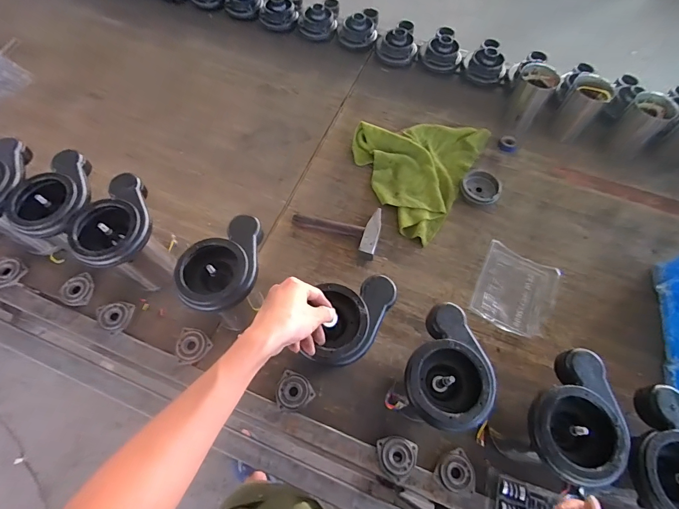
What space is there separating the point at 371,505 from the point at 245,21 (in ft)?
4.509

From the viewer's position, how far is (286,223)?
0.823 metres

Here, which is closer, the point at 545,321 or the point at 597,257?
the point at 545,321

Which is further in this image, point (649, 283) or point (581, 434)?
point (649, 283)

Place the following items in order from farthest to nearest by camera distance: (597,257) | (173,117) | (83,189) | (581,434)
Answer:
(173,117) → (597,257) → (83,189) → (581,434)

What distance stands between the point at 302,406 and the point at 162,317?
0.325m

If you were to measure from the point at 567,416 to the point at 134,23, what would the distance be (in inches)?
62.38

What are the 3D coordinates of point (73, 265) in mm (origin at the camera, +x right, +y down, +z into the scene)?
(-568, 24, 772)

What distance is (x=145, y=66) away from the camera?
3.712 feet

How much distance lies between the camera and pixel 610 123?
98.4 cm

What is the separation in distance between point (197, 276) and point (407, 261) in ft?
1.407

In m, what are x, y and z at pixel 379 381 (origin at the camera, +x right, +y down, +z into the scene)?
(0.075, 0.235, 0.669)

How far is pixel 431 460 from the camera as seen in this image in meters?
0.621

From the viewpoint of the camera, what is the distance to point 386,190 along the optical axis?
0.853 m

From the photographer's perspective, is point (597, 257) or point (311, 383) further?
point (597, 257)

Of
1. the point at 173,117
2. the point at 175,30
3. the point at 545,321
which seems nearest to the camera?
the point at 545,321

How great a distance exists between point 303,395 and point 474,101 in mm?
904

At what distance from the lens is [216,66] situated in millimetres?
1107

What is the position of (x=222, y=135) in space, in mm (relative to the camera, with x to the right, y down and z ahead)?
(-319, -324, 985)

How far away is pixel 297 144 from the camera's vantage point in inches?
37.03

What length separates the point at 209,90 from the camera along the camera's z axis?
106.8cm

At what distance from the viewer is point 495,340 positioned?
0.718 m

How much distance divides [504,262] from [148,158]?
900 millimetres
